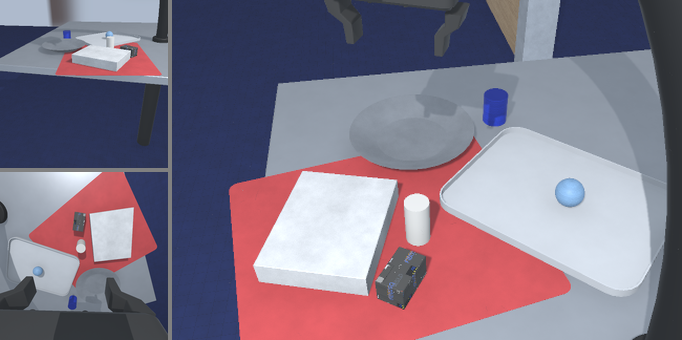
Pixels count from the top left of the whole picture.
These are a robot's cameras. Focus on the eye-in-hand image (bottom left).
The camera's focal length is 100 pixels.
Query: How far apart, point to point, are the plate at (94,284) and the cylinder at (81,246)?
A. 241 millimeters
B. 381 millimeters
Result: A
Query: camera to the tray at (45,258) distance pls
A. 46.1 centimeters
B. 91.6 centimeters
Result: A
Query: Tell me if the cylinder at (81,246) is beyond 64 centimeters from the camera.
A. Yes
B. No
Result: B
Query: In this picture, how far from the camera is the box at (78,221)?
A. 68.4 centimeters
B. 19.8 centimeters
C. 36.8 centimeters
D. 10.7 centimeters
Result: C
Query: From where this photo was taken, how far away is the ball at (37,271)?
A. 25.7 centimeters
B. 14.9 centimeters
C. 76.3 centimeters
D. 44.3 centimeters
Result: D
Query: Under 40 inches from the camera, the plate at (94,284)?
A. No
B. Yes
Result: B
